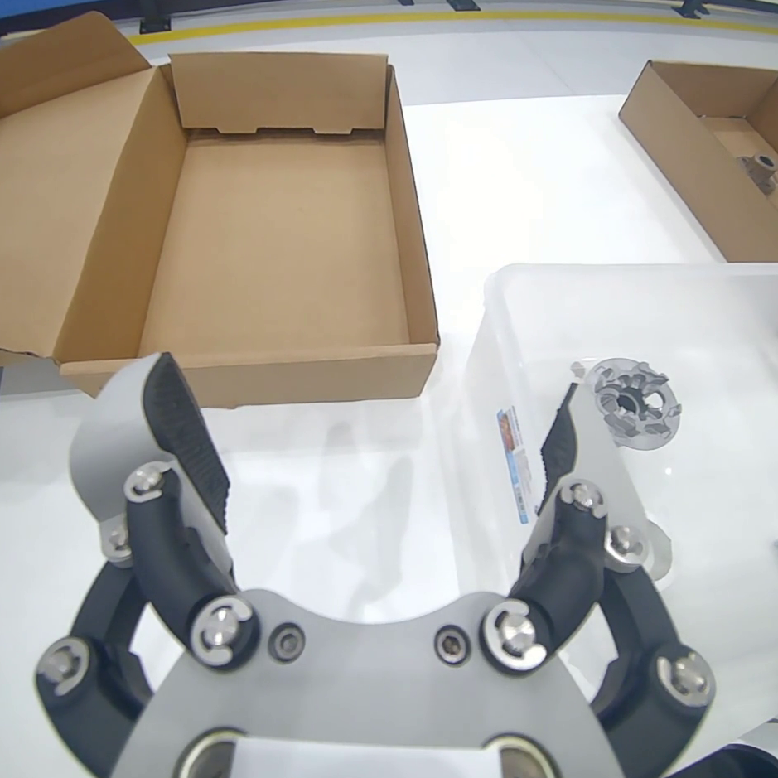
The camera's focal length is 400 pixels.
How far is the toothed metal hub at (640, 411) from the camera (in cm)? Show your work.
Actual size ≈ 5.7 cm
Edges: (616, 359), (658, 448)
Apparent size = √((658 − 616)² + (448 − 359)²) = 98 px
Depth = focal length × actual size ÷ apparent size = 400 × 5.7 ÷ 98 = 23.3 cm
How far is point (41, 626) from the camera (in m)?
0.22
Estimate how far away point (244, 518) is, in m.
0.25
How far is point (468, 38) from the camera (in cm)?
141.8
